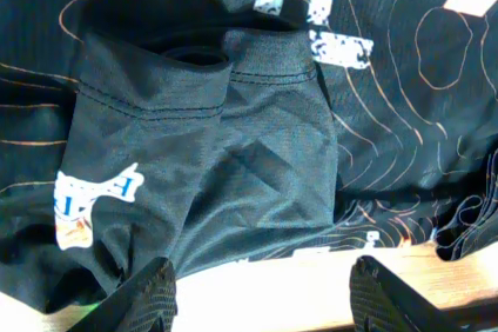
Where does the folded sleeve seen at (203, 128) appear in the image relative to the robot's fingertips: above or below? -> above
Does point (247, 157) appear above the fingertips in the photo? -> yes
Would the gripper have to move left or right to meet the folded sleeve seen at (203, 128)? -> left
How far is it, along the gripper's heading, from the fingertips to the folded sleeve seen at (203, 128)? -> 5.1 cm
